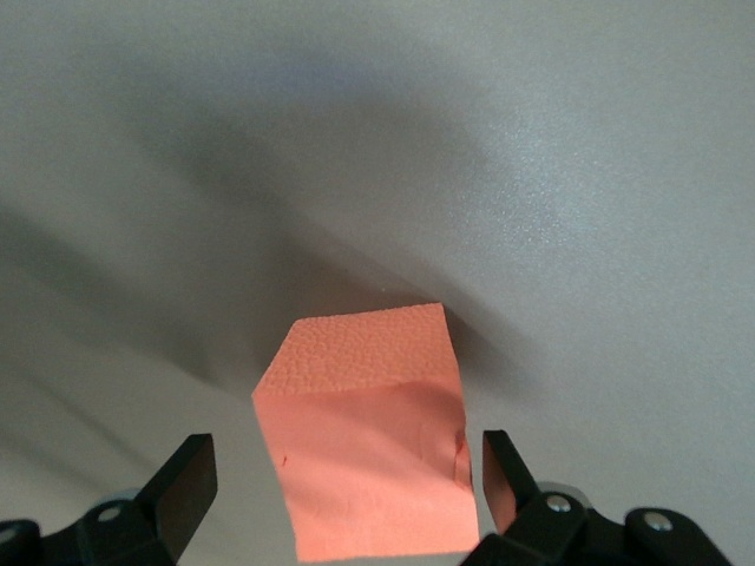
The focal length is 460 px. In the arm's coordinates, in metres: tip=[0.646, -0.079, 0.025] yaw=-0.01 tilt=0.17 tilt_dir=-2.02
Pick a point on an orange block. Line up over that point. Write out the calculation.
Orange block: pixel (365, 435)
Going straight down, the gripper lands at: (350, 450)
Gap right in the picture ≈ 0.009 m
Gap up in the picture ≈ 0.024 m
Picture right, in the arm's axes = (cos(yaw), sin(yaw)) = (cos(-0.01), sin(-0.01)) = (1.000, -0.010)
Picture up, in the arm's axes = (-sin(yaw), cos(yaw)) = (0.010, 1.000)
Move = gap right · picture right + gap up · picture up = 0.009 · (1.000, -0.010) + 0.024 · (0.010, 1.000) = (0.009, 0.024) m
Target = tip + move = (0.646, -0.079) + (0.009, 0.024) = (0.655, -0.055) m
Distance to move = √(0.009² + 0.024²) = 0.026 m
Lined up already (within 0.02 m)? 0.026 ≥ 0.02, so no
